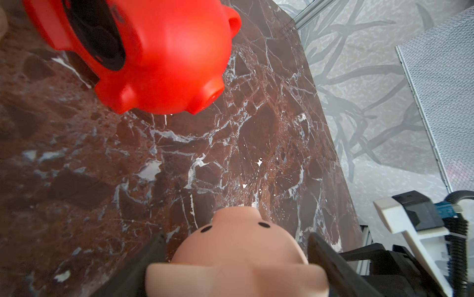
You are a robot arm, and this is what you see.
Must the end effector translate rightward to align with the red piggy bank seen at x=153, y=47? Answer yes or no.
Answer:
no
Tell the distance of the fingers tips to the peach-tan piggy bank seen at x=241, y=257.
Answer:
about 1.7 cm
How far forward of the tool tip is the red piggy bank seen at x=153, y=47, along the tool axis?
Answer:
about 3.4 cm
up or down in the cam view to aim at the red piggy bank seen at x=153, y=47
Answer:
up
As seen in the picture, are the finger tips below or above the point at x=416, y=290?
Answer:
above
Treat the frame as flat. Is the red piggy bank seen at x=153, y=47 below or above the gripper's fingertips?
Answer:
above
